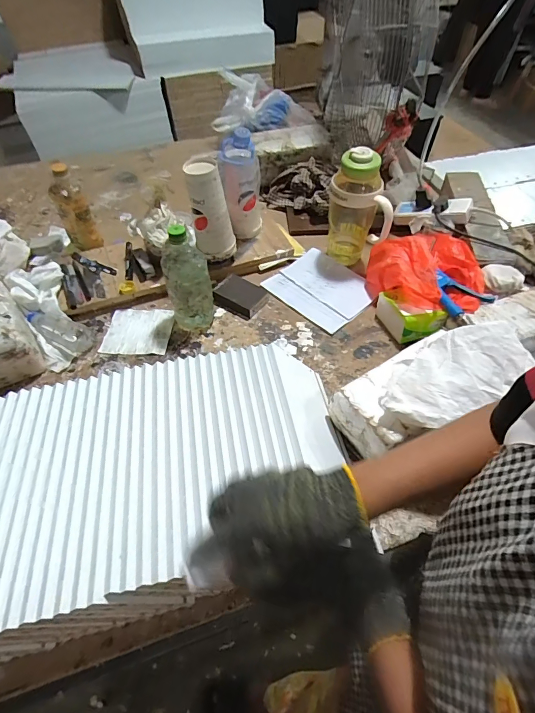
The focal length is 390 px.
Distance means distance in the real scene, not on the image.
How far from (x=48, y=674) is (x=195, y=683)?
76.7 cm

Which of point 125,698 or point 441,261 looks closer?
point 441,261

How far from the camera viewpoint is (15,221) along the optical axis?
39.00 inches

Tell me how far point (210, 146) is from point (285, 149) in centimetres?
34.3

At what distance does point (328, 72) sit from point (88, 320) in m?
0.863

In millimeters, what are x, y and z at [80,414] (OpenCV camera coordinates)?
(-258, 80, 532)

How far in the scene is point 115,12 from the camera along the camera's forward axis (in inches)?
74.52

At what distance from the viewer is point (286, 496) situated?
345 millimetres

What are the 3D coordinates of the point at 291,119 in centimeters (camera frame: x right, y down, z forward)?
(6.7, -66.8, 108.6)

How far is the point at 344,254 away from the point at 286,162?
0.323 m

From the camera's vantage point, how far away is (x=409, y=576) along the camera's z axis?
50.5 cm

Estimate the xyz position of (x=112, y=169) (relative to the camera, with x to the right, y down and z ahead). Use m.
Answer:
(-0.470, -0.565, 1.167)

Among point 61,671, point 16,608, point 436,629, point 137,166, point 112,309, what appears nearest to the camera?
point 436,629

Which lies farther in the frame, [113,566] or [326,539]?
[113,566]

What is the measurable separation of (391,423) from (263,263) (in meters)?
0.499

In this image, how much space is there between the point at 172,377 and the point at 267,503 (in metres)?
0.280

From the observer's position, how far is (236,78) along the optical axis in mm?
1064

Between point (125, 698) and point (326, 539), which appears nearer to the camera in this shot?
point (326, 539)

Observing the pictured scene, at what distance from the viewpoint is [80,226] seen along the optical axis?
2.793 ft

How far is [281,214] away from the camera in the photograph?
100.4 cm

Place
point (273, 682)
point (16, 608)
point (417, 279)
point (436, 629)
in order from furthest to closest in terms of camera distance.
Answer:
point (273, 682)
point (417, 279)
point (16, 608)
point (436, 629)

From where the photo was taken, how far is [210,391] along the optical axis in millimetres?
553

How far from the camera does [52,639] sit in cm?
43.1
